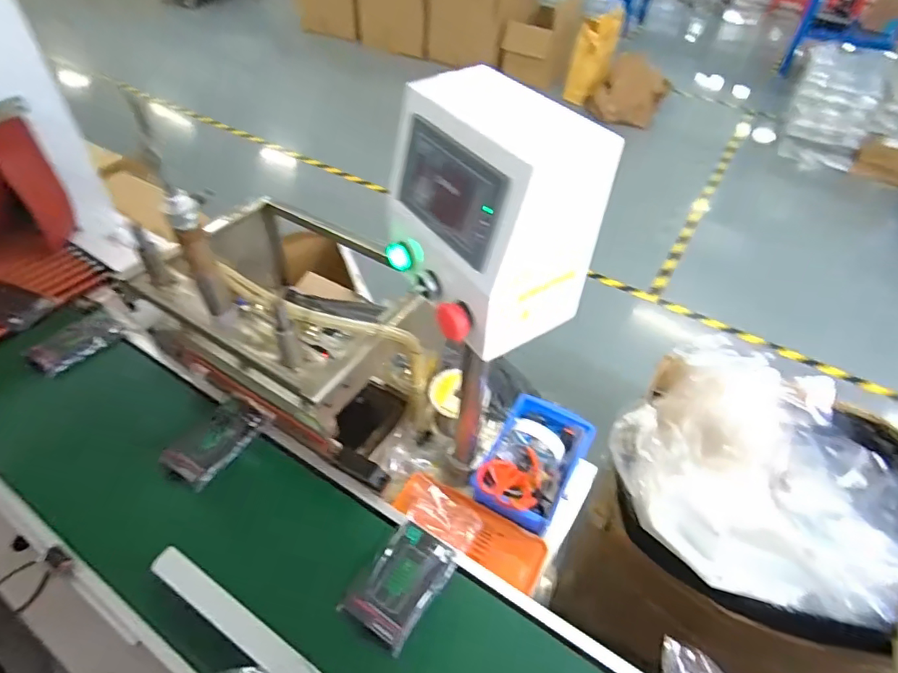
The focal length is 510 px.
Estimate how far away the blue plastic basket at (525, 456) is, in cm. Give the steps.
Edge pixels: (561, 407), (502, 515)
Actual span ≈ 20.6 cm
Span in pixels = √((561 - 502)² + (515 - 407)²) = 123 px
Distance = focal length · actual span / span in pixels = 510 · 20.6 / 123 = 85.4 cm
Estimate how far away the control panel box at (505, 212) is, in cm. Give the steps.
Edge pixels: (486, 66), (486, 362)
Actual span ≈ 29.1 cm
Span in pixels = 362 - 66 = 296 px
Distance = focal length · actual span / span in pixels = 510 · 29.1 / 296 = 50.1 cm
